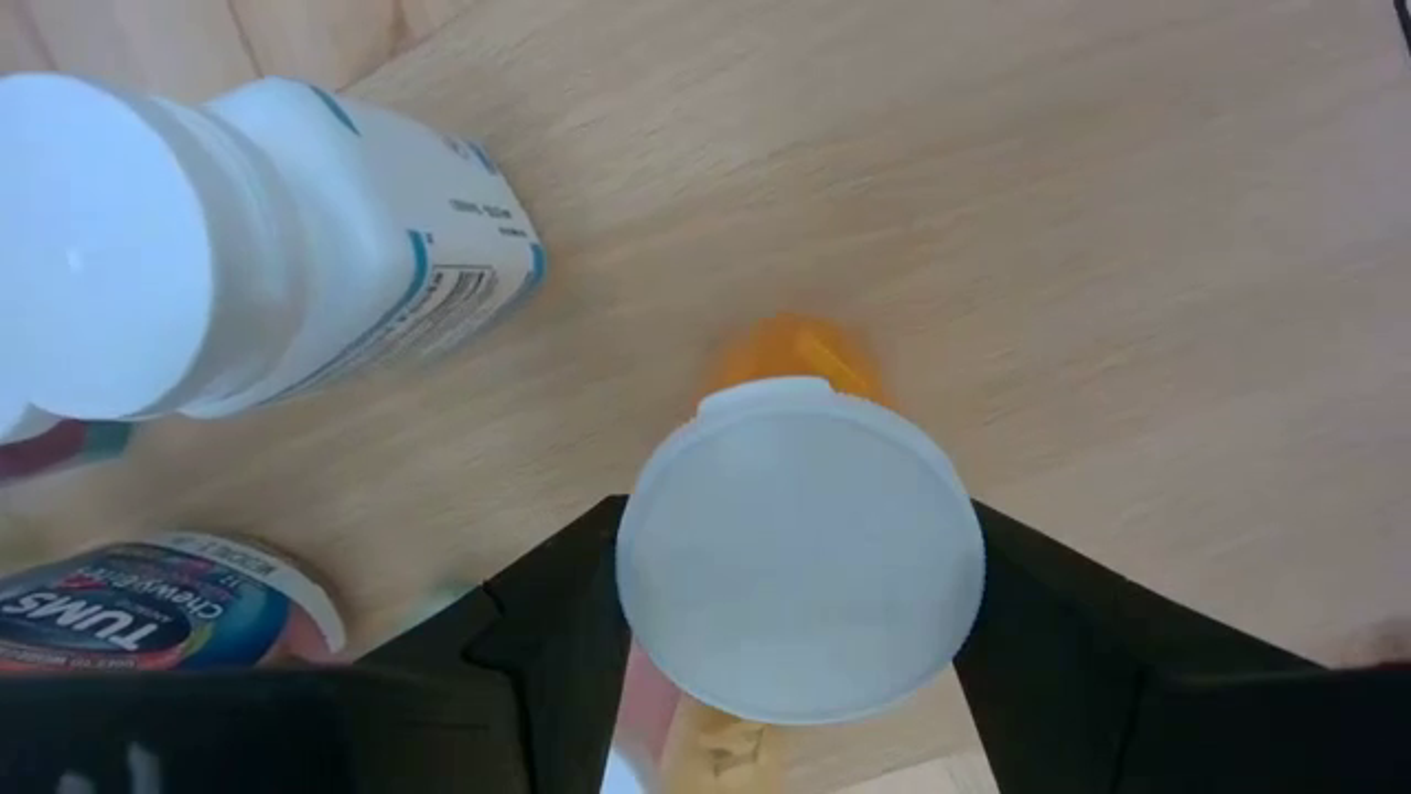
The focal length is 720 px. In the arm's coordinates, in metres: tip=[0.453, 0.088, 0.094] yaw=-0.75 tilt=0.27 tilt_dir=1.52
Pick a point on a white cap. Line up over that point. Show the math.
White cap: pixel (799, 578)
Going straight down, the gripper lands at: (778, 528)
Error right in the image ≈ 0.005 m
Error up in the image ≈ 0.002 m
Image right, in the arm's axes = (cos(yaw), sin(yaw)) = (cos(-0.75), sin(-0.75)) = (0.732, -0.682)
Image up, in the arm's axes = (-sin(yaw), cos(yaw)) = (0.682, 0.732)
Move = error right × image right + error up × image up = 0.005 × (0.732, -0.682) + 0.002 × (0.682, 0.732) = (0.005, -0.002) m
New position = tip + move = (0.453, 0.088) + (0.005, -0.002) = (0.458, 0.086) m
Length of the move = √(0.005² + (-0.002)²) = 0.005 m
Lined up already (within 0.02 m)? 0.005 < 0.02, so yes
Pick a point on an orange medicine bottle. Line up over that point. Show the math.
Orange medicine bottle: pixel (788, 351)
Going straight down, the gripper lands at: (778, 528)
Error right in the image ≈ -0.001 m
Error up in the image ≈ 0.025 m
Image right, in the arm's axes = (cos(yaw), sin(yaw)) = (cos(-0.75), sin(-0.75)) = (0.732, -0.682)
Image up, in the arm's axes = (-sin(yaw), cos(yaw)) = (0.682, 0.732)
Move = error right × image right + error up × image up = -0.001 × (0.732, -0.682) + 0.025 × (0.682, 0.732) = (0.016, 0.019) m
New position = tip + move = (0.453, 0.088) + (0.016, 0.019) = (0.469, 0.107) m
Length of the move = √(0.016² + 0.019²) = 0.025 m
Lined up already (within 0.02 m)? 0.025 ≥ 0.02, so no
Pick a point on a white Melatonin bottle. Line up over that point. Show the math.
White Melatonin bottle: pixel (243, 243)
Going straight down, the gripper lands at: (778, 528)
Error right in the image ≈ -0.057 m
Error up in the image ≈ 0.042 m
Image right, in the arm's axes = (cos(yaw), sin(yaw)) = (cos(-0.75), sin(-0.75)) = (0.732, -0.682)
Image up, in the arm's axes = (-sin(yaw), cos(yaw)) = (0.682, 0.732)
Move = error right × image right + error up × image up = -0.057 × (0.732, -0.682) + 0.042 × (0.682, 0.732) = (-0.013, 0.070) m
New position = tip + move = (0.453, 0.088) + (-0.013, 0.070) = (0.440, 0.158) m
Length of the move = √((-0.013)² + 0.070²) = 0.071 m
Lined up already (within 0.02 m)? 0.071 ≥ 0.02, so no
